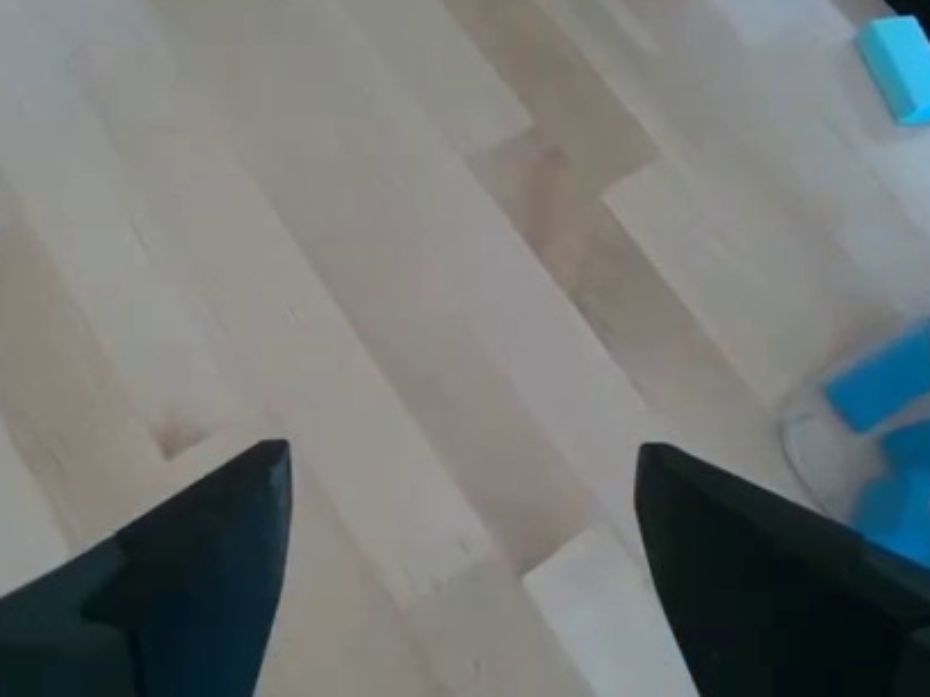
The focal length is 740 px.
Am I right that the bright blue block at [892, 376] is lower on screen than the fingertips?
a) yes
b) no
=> b
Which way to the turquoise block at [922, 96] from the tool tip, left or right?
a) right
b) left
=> a
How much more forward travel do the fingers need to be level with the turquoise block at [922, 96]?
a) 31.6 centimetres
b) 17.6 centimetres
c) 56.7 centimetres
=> a
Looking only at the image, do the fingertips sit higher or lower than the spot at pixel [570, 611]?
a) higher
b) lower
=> a
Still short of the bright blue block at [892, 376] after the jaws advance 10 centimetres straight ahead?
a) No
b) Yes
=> b
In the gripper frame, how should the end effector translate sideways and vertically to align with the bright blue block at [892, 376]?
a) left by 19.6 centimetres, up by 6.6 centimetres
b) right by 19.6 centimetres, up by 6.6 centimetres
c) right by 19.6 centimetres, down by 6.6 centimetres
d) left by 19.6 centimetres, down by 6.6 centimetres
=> c
